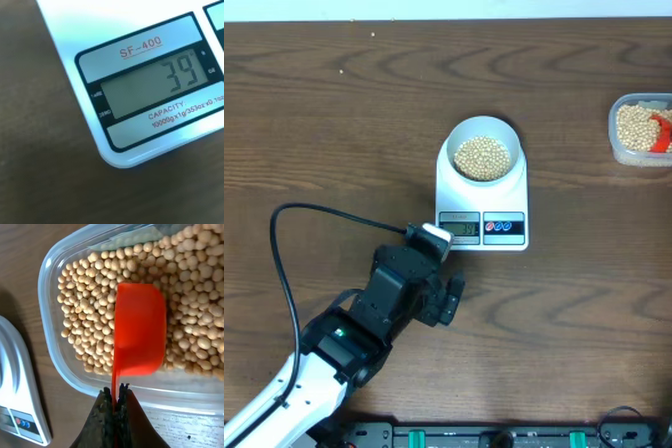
Estimate the real-world distance between the spot at <5, 90> and the spot at <24, 129>. Around 2.6 cm.
Can you tell how far the spot at <24, 129> is from the camera? Around 20.6 cm.
From this vantage point, how far off is the spot at <10, 5>? Around 23.7 cm.
depth from camera for the spot at <80, 9> Around 20.4 cm.
How far off is the spot at <189, 144> from whoever took this picture? Around 19.3 cm.
which of the spot at <205, 182> and the spot at <5, 90> does the camera see from farther away The spot at <5, 90>.
The spot at <121, 106> — depth? Around 18.7 cm.
Give the 3D distance separating the spot at <121, 106> and the spot at <80, 9>. Around 5.8 cm.
